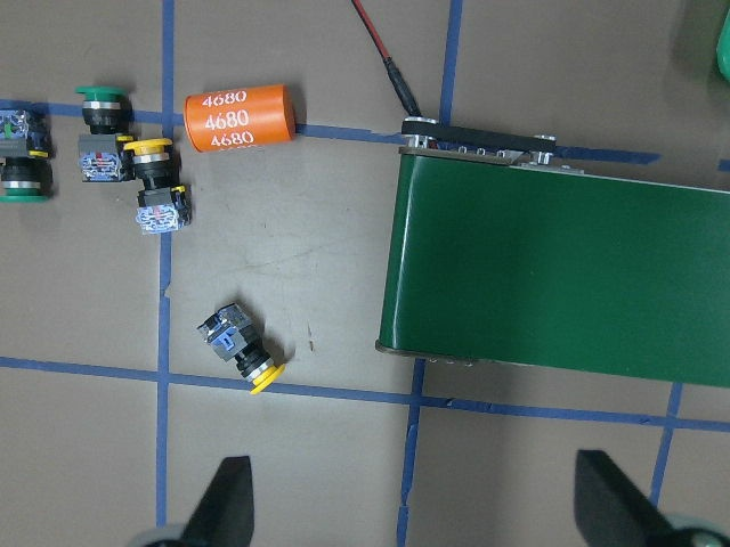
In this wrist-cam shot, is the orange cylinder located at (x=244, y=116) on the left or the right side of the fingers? Left, I think.
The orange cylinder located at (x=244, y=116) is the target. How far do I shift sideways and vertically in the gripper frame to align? Move the gripper 11.1 cm left and 15.2 cm up.
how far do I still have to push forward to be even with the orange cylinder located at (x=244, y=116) 27.2 cm more.
